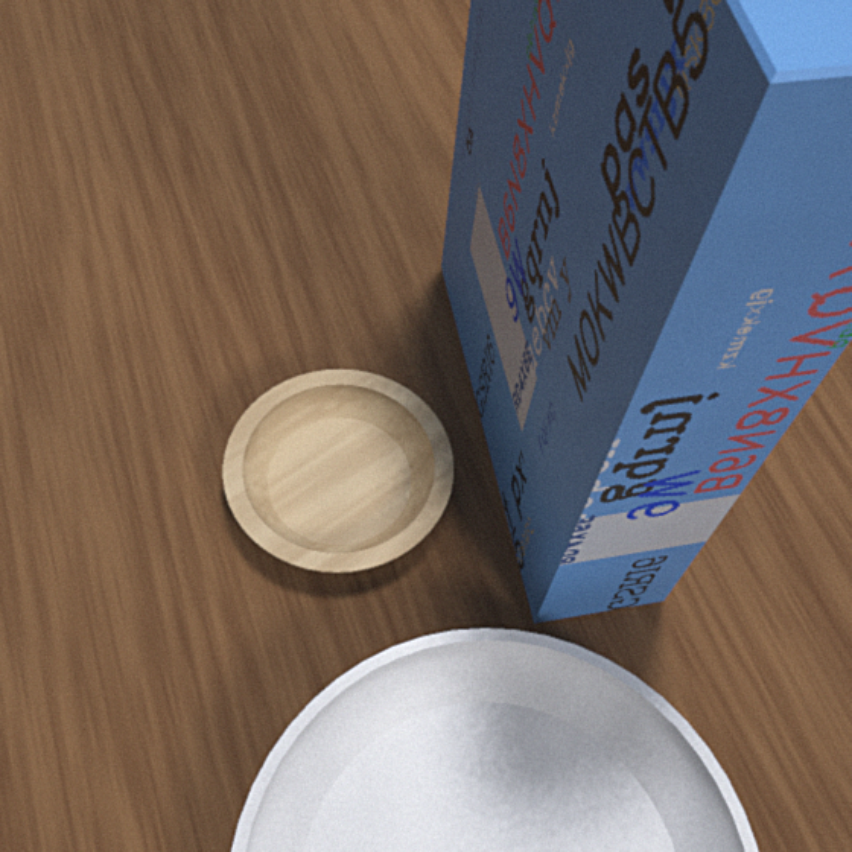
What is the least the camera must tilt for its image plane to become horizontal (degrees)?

31 degrees

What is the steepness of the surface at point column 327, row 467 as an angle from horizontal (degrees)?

0 degrees

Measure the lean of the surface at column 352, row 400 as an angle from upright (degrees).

38 degrees

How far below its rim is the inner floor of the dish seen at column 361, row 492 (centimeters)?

0.8 cm

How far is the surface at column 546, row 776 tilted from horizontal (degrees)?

0 degrees

